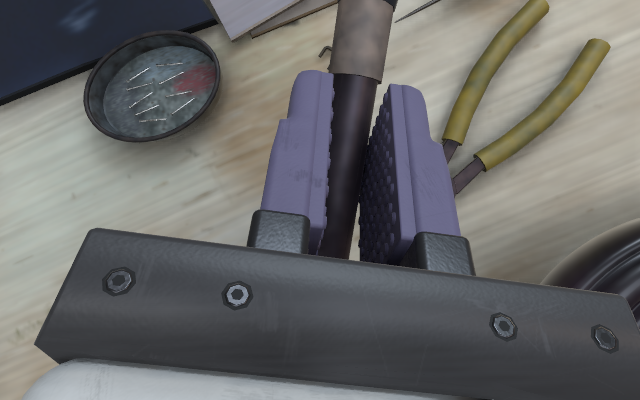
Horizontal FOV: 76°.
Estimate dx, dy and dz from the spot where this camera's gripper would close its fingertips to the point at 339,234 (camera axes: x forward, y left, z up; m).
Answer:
(-0.001, 0.003, -0.034)

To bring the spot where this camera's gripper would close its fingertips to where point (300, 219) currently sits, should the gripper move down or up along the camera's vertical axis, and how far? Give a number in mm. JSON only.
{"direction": "down", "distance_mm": 27}

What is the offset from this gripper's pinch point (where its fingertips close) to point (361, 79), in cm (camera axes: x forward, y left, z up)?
(-0.7, -0.3, 1.3)

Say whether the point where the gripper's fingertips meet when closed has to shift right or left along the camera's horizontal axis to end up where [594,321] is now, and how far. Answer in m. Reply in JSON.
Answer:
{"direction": "right", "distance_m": 0.038}

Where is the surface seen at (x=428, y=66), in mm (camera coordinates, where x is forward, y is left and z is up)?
(259, -69, 85)

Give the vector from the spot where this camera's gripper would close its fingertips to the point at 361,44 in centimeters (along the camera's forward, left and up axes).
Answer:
(-1.0, -0.3, 2.2)

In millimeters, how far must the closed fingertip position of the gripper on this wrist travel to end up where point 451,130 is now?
137

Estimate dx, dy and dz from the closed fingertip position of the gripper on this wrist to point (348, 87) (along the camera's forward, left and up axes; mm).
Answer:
(-7, 0, 11)

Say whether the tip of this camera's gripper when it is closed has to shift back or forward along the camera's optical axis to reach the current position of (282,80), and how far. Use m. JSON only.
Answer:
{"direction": "forward", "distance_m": 0.140}

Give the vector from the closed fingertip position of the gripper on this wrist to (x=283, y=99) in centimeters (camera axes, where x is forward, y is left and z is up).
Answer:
(14.0, 3.3, 4.3)

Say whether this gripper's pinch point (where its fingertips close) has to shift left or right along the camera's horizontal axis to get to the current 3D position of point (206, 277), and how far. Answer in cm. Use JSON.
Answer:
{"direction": "left", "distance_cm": 2.7}

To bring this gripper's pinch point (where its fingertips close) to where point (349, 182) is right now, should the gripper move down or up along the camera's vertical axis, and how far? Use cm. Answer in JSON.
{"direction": "down", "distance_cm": 1.8}

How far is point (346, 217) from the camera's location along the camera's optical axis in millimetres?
128

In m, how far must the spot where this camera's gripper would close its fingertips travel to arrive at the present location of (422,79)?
0.15

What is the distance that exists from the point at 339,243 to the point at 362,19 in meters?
0.07

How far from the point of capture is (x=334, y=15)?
0.27m

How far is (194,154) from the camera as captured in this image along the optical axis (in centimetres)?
27.5

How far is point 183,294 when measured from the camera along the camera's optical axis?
62 millimetres
